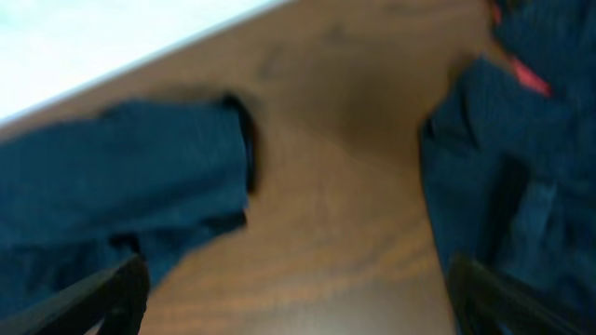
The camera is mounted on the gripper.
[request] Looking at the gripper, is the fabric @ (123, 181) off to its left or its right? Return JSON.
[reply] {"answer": "left"}
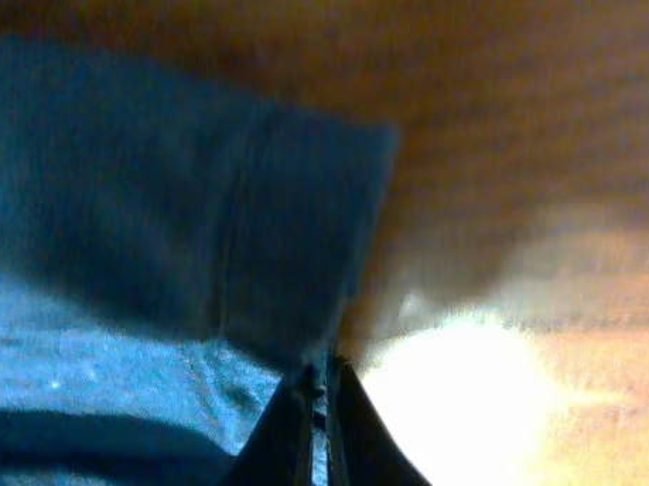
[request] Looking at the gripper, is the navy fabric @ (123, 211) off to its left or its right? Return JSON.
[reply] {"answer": "left"}
